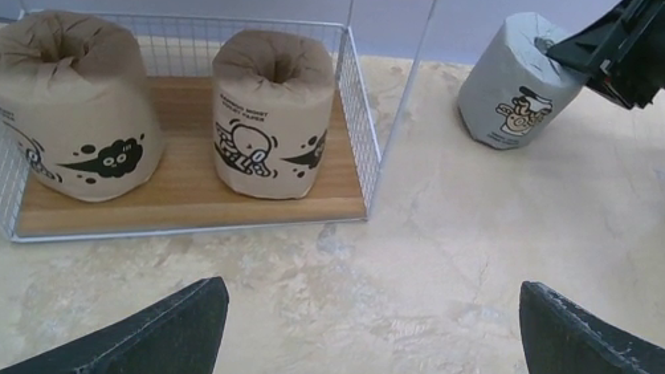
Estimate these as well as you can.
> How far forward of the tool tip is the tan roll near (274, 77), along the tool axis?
11.5 inches
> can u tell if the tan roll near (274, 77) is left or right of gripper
left
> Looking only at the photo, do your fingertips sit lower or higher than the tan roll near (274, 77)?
lower
